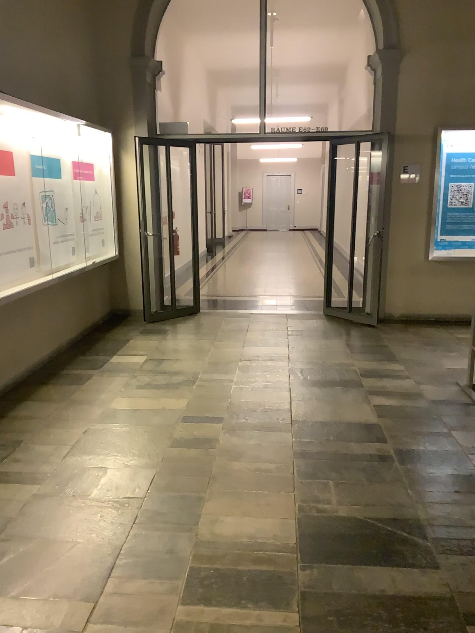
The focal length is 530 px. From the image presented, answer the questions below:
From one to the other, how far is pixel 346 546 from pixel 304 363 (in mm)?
2470

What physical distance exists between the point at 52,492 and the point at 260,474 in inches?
43.0

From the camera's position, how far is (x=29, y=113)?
418cm

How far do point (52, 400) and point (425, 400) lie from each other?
9.10 ft

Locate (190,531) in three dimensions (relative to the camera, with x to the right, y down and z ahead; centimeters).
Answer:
(-21, 101, 239)

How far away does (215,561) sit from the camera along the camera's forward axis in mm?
2197

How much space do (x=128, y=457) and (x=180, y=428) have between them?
485 millimetres

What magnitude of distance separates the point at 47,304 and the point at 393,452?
3.13 m

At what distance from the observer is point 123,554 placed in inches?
88.3

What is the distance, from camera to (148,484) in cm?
278

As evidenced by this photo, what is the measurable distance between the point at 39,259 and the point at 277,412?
2.40 meters

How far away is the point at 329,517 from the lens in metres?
2.49

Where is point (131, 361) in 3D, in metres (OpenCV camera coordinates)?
(-0.96, 0.47, 4.80)

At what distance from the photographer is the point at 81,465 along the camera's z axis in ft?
9.78

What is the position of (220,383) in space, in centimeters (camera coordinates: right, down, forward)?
(-13, 60, 425)

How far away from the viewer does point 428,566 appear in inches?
84.6

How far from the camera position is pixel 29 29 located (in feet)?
14.0

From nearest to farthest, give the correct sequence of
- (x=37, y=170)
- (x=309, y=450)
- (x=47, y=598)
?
(x=47, y=598) < (x=309, y=450) < (x=37, y=170)

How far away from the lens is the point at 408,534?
2.36 meters

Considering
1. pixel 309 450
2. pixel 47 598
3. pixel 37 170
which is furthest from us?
pixel 37 170

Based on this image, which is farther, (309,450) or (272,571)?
(309,450)

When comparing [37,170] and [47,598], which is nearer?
[47,598]
